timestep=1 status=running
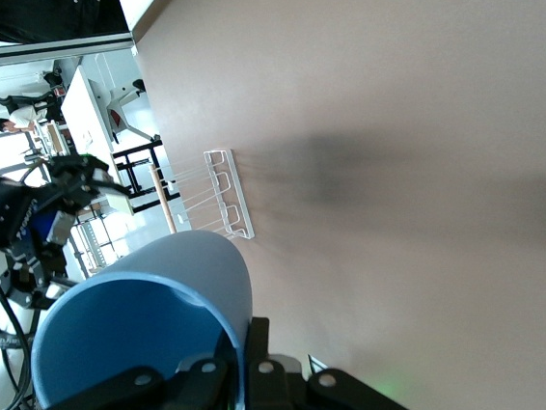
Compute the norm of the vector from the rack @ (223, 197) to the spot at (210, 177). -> 66 mm
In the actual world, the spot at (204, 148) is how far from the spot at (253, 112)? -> 299 mm
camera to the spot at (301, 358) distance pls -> 968 mm
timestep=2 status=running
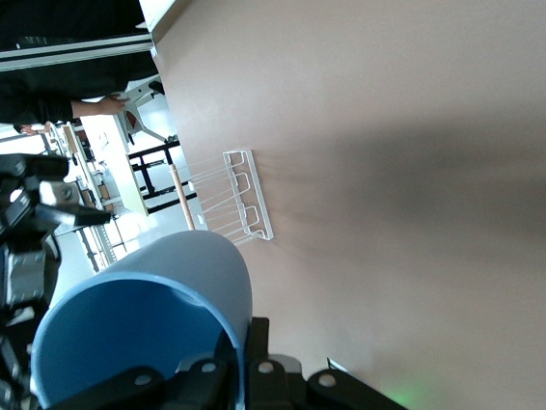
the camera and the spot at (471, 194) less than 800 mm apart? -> Yes
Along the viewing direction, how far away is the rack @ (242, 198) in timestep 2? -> 1010 mm
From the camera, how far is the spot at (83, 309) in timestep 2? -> 152 mm
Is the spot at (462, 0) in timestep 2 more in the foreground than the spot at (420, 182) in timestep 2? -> Yes
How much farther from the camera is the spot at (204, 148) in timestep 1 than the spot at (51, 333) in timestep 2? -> 876 mm
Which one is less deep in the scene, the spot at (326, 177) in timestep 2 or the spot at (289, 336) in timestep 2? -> The spot at (326, 177) in timestep 2
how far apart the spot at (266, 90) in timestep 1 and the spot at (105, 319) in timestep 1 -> 585 mm
